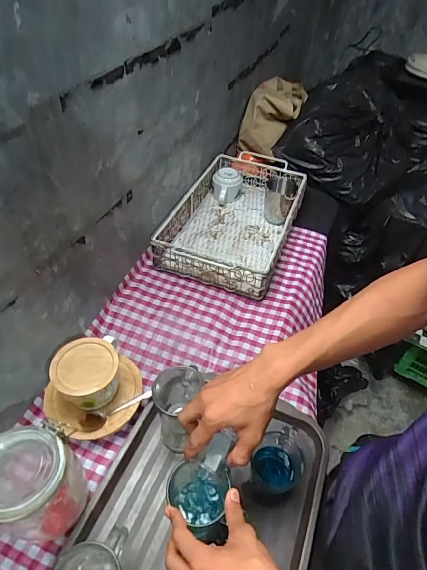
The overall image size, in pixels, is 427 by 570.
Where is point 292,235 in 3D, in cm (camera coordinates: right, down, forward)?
(19.5, -12.1, 90.3)

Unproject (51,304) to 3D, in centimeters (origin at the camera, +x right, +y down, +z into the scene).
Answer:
(-24.8, 3.0, 57.1)

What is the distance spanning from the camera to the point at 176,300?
0.745 metres

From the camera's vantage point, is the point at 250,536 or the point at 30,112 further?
the point at 30,112

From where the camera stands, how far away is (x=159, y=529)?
514 mm

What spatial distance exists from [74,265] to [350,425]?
114.2cm

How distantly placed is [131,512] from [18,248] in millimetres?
397

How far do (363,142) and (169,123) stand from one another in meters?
0.619

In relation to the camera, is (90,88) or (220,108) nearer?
(90,88)

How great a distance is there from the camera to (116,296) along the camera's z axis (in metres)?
0.741

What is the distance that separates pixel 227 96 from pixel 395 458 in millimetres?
951

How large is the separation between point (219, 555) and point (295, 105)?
1146 millimetres

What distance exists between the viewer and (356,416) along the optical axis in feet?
4.343

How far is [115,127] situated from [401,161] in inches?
34.43

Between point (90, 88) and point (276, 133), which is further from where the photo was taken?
point (276, 133)

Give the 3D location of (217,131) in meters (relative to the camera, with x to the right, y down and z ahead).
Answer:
(0.013, -0.425, 1.023)

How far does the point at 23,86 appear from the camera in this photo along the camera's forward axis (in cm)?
40.5

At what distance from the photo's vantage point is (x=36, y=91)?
1.376 feet

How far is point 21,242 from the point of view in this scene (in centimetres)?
47.4

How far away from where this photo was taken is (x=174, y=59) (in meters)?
0.653

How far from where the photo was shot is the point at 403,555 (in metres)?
0.315

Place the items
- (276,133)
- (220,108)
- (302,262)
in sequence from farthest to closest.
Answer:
(276,133), (220,108), (302,262)

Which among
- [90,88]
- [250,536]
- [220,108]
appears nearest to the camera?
[250,536]
